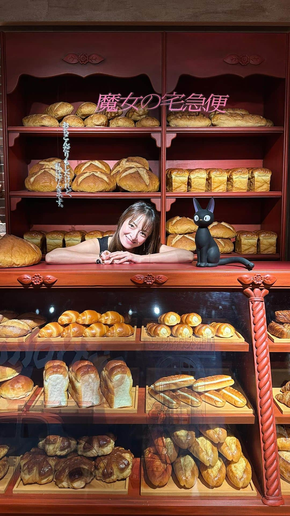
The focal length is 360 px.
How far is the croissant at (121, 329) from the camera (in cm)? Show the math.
Endpoints: (106, 332), (133, 332)
Real span ≈ 12.6 cm
Apparent span = 133 - 106 = 27 px
Depth = focal length · real span / apparent span = 360 · 12.6 / 27 = 168.0 cm
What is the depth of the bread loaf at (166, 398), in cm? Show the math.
Endpoints: (148, 387), (179, 406)
Real span ≈ 16.9 cm
Apparent span = √((179 - 148)² + (406 - 387)²) = 36 px
Depth = focal length · real span / apparent span = 360 · 16.9 / 36 = 169.0 cm
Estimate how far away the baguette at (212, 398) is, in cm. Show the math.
Endpoints: (201, 394), (225, 403)
Real span ≈ 12.2 cm
Apparent span = √((225 - 201)² + (403 - 394)²) = 26 px
Depth = focal length · real span / apparent span = 360 · 12.2 / 26 = 168.9 cm
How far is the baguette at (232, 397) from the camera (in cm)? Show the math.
Endpoints: (220, 389), (246, 405)
Real span ≈ 14.0 cm
Apparent span = √((246 - 220)² + (405 - 389)²) = 31 px
Depth = focal length · real span / apparent span = 360 · 14.0 / 31 = 162.6 cm
